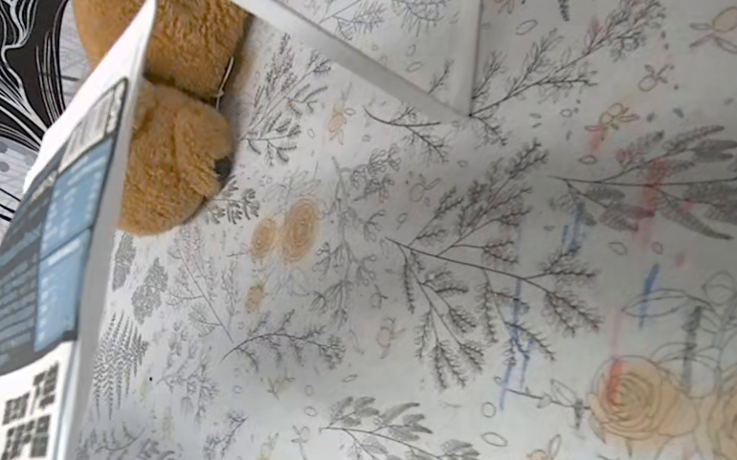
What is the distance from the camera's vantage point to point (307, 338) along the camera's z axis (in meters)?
0.374

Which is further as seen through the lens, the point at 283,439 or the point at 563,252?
the point at 283,439

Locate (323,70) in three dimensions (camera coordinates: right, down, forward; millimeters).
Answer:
(-34, -97, 438)

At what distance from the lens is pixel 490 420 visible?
0.273 m

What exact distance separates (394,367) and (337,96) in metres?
0.176

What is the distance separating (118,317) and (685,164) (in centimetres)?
50.7

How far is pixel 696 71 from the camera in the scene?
0.258m

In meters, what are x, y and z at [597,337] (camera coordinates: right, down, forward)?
(0.078, 0.037, 0.253)

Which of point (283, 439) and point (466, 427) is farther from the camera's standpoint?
point (283, 439)

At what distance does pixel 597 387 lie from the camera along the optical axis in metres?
0.247

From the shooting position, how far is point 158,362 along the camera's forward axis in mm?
512

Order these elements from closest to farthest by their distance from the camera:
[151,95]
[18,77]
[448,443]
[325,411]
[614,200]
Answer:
[614,200] → [448,443] → [325,411] → [151,95] → [18,77]

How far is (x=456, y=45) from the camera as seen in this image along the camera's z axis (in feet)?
1.154

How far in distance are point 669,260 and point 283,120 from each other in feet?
0.925

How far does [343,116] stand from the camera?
1.340 feet

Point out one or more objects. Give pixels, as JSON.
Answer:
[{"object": "pouch", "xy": [49, 316]}, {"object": "bear", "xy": [167, 48]}]

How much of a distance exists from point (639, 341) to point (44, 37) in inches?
26.98

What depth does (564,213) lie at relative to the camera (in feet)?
0.910
